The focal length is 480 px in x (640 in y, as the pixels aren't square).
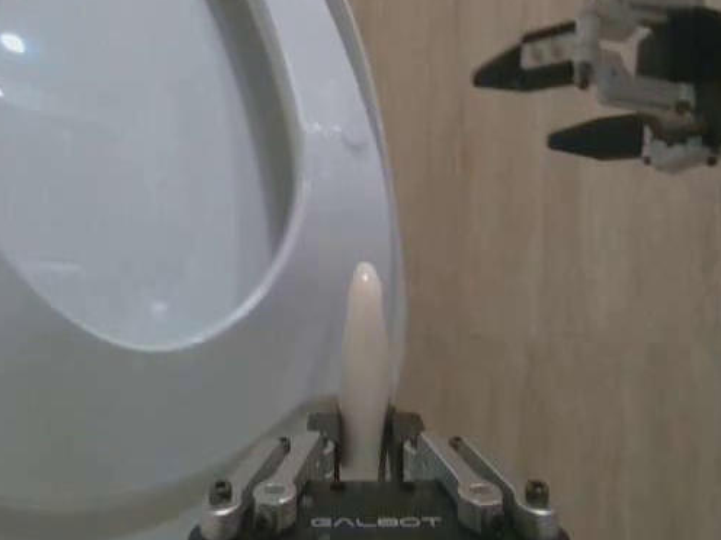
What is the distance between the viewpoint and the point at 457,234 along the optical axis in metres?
0.722

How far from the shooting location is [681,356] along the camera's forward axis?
0.515m

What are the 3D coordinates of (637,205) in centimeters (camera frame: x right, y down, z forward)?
(31.7, -5.6, 55.2)

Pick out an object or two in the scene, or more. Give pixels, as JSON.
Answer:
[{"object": "toilet brush", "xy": [364, 360]}]

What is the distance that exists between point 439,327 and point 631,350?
0.873 ft

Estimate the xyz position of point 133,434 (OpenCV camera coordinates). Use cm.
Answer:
(-12.4, 6.7, 25.0)

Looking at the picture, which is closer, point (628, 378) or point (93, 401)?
point (93, 401)

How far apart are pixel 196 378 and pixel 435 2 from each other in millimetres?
670

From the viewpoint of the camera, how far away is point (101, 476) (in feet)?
0.803

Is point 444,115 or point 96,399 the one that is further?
point 444,115

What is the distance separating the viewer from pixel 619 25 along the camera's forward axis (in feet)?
0.750

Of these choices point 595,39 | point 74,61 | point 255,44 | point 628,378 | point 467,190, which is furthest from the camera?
point 467,190

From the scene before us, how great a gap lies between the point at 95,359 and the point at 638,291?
551 millimetres

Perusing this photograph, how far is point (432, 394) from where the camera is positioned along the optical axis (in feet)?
2.430

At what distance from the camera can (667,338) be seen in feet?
1.721

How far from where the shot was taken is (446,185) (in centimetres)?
74.3

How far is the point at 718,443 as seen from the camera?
48.8cm

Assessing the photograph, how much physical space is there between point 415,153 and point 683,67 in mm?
574
